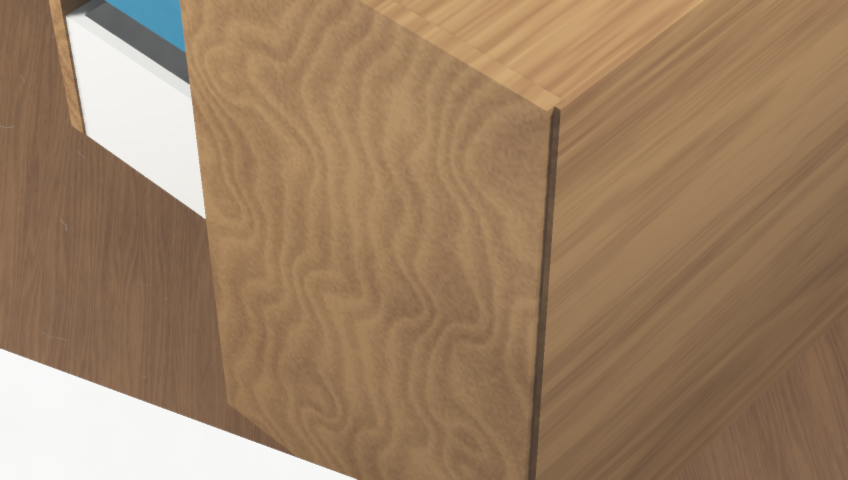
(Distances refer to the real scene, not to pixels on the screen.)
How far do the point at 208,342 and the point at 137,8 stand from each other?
28.7 cm

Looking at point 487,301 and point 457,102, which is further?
point 487,301

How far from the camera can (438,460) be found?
1.071m

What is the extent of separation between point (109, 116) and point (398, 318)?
0.875ft

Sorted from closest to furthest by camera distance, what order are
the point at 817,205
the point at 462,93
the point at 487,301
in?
1. the point at 462,93
2. the point at 487,301
3. the point at 817,205

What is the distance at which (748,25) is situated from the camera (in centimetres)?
93.1

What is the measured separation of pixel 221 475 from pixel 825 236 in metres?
0.460

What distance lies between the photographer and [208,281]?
1312mm

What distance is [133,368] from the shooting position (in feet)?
4.121

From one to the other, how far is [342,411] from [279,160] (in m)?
0.185

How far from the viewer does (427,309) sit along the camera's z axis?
38.90 inches

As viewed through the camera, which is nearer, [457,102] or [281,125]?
[457,102]

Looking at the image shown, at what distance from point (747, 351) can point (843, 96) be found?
18.4cm

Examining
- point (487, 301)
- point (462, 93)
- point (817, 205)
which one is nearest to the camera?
point (462, 93)

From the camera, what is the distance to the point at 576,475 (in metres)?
1.059

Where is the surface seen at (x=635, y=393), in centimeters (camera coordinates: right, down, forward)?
(12.0, 8.7, 106.5)

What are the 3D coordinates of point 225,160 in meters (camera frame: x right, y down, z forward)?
(-0.112, -0.045, 1.055)

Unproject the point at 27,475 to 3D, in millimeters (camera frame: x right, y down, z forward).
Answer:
(-191, 113, 903)

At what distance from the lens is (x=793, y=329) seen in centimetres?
122.2

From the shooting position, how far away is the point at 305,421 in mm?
1167

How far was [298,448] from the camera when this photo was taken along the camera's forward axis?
1.196 m

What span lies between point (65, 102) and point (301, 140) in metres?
0.508
